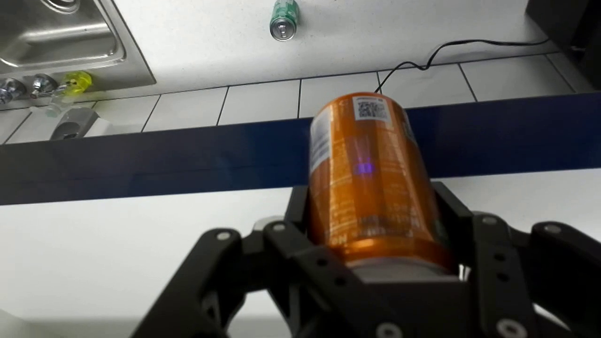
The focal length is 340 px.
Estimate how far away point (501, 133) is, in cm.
23.7
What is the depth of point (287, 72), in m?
0.916
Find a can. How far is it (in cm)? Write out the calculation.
Pixel: (284, 15)
Opposite edges: (271, 17), (297, 22)
Apparent size = √((297 − 271)² + (22 − 17)²) = 26 px
True size ≈ 5.5 cm
Depth = focal length × true size ÷ apparent size = 340 × 5.5 ÷ 26 = 71.9 cm
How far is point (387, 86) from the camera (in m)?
0.872
